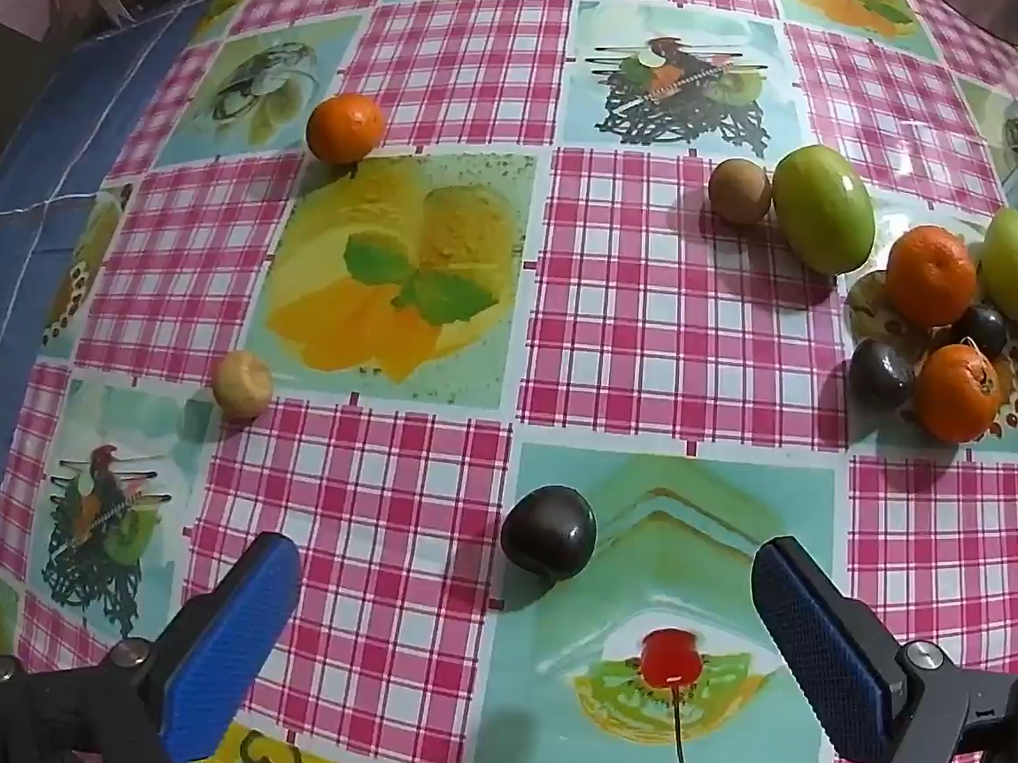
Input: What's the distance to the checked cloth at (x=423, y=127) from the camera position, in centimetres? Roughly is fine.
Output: 24
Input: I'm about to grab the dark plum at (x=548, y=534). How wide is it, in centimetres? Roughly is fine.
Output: 3
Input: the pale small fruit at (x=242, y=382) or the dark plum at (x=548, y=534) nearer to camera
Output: dark plum
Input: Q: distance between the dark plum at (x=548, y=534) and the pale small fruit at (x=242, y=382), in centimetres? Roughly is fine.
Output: 12
